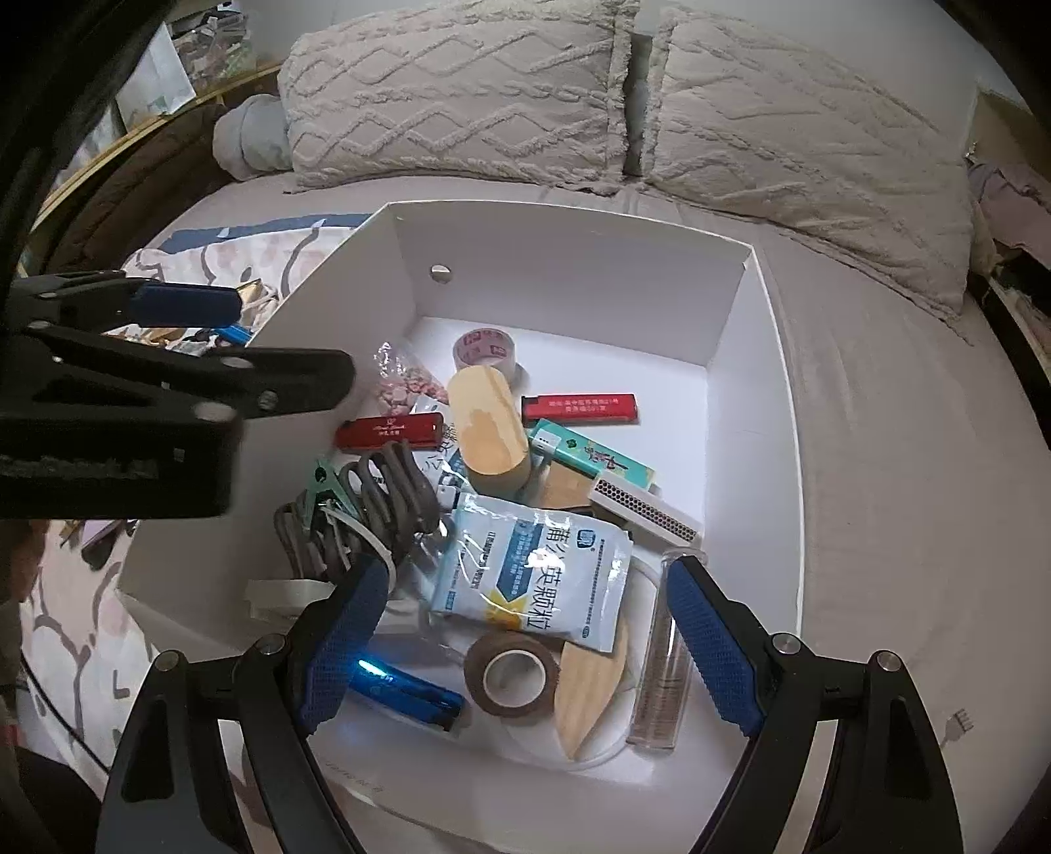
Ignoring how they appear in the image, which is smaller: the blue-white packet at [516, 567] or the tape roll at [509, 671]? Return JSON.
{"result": "tape roll"}

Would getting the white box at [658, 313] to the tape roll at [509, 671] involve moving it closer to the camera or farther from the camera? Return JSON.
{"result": "closer"}

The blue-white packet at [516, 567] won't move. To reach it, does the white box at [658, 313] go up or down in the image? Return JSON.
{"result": "down"}

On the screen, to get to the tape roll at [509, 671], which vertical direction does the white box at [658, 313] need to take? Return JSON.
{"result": "down"}

